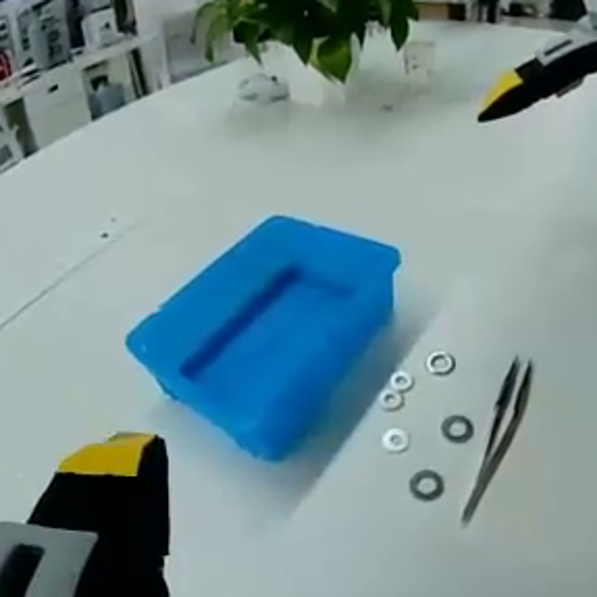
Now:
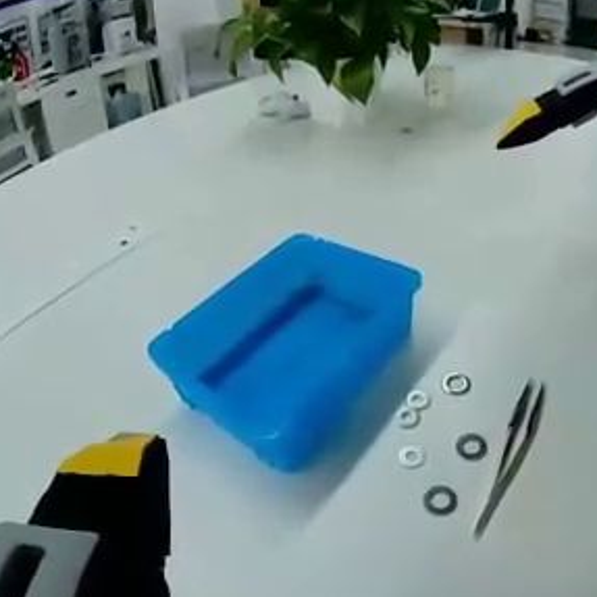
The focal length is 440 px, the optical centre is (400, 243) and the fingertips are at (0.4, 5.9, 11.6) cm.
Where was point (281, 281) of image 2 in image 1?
[259, 265]
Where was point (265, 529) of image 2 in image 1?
[251, 518]
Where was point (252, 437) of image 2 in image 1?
[235, 427]
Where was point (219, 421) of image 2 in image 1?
[201, 411]
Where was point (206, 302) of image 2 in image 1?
[184, 290]
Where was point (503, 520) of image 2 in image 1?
[491, 503]
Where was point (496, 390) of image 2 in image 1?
[481, 368]
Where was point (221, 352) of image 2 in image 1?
[201, 341]
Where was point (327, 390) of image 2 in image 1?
[309, 374]
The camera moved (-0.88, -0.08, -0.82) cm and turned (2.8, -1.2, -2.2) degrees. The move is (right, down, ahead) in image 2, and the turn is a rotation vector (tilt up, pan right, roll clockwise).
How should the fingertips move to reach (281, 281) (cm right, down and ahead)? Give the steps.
Same point in image 1: (259, 265)
Lens distortion: small
Corrected for the turn = (259, 265) rotated by (-2.8, 1.2, 2.2) degrees = (267, 281)
Parallax in x = 267 - 281 = -14 px
Pixels from centre = 267 - 400 = -133 px
Depth = (focal length · move right - pixels from centre · move ahead) / parallax = (440 · (-0.88) - (-133) · (-0.82)) / (-14) = (-387.2 - 109.06) / (-14) = -496.26 / (-14) = 35.4 cm
Right of the camera ≈ -9.8 cm
Down from the camera ≈ 3.1 cm
From the fingertips = (right, down, depth) - fingertips = (-9.8, 3.1, 35.4) - (0.4, 5.9, 11.6) = (-10.2, -2.8, 23.8) cm
Between the fingers? no
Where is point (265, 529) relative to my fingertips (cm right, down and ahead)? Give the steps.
Same point in image 1: (251, 518)
Lens distortion: too large to triangulate
Depth by eye ≈ 19.9 cm
Right of the camera ≈ -7.6 cm
Down from the camera ≈ 15.9 cm
From the fingertips = (right, down, depth) - fingertips = (-7.6, 15.9, 19.9) - (0.4, 5.9, 11.6) = (-8.0, 10.0, 8.3) cm
Between the fingers? no
